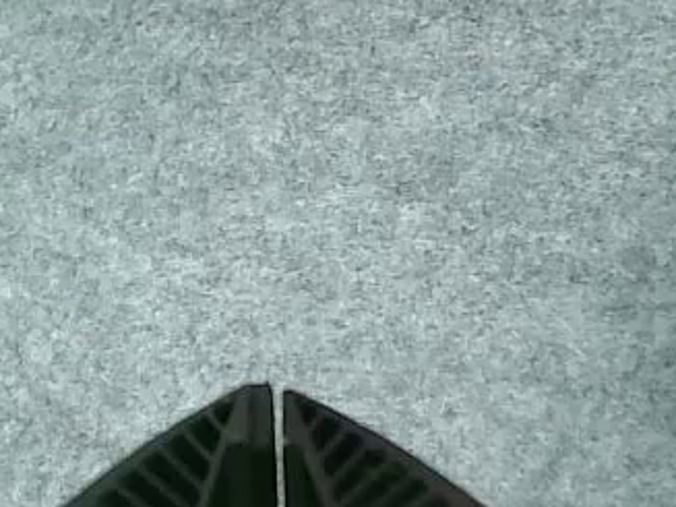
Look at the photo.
1. Depth of the point at (395, 42) from the viewer?
1: 110.3 centimeters
2: 26.2 centimeters
3: 42.3 centimeters
4: 68.3 centimeters
2
2. Estimate how far from the lens the point at (352, 327) is.
1: 5.4 centimeters
2: 54.3 centimeters
3: 11.6 centimeters
4: 25.1 centimeters
4
3. How far does the point at (149, 272) lie from the point of view of this shot?
1: 27.5 centimeters
2: 19.0 centimeters
3: 9.2 centimeters
4: 13.2 centimeters
1
4. i need the depth for the point at (120, 243)
1: 28.0 centimeters
2: 18.3 centimeters
1
5. What is the depth value of the point at (13, 286)?
1: 9.7 centimeters
2: 49.9 centimeters
3: 28.9 centimeters
4: 16.8 centimeters
3
6. Calculate the distance from the point at (63, 431) to the point at (149, 272).
1: 2.4 centimeters
2: 3.5 centimeters
3: 5.3 centimeters
4: 1.6 centimeters
3
7. Estimate the camera's range to the point at (348, 311).
1: 13.4 centimeters
2: 25.2 centimeters
2
